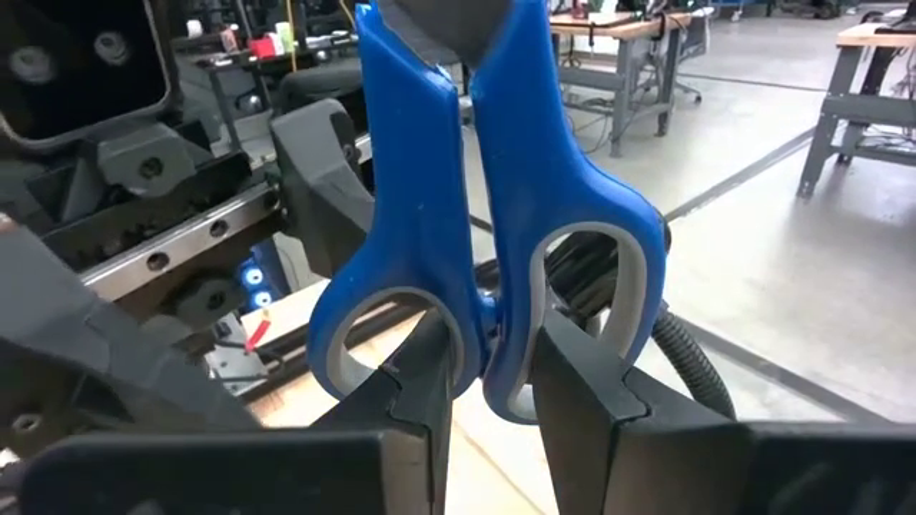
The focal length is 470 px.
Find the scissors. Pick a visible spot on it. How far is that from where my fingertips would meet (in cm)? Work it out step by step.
Where the fingertips would meet: pixel (500, 333), depth: about 10.9 cm
Scissors: pixel (558, 198), depth: about 8.1 cm
Ahead = object depth - fingertip depth = 8.1 - 10.9 = -2.8 cm
Right of the fingertips: about 0.7 cm
Down from the fingertips: about -2.8 cm
Total distance = sqrt(ahead^2 + right^2 + down^2) = sqrt((-2.8)^2 + 0.7^2 + (-2.8)^2) = 4.0 cm
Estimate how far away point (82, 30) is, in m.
0.115
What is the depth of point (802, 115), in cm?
363.3
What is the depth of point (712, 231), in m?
2.349
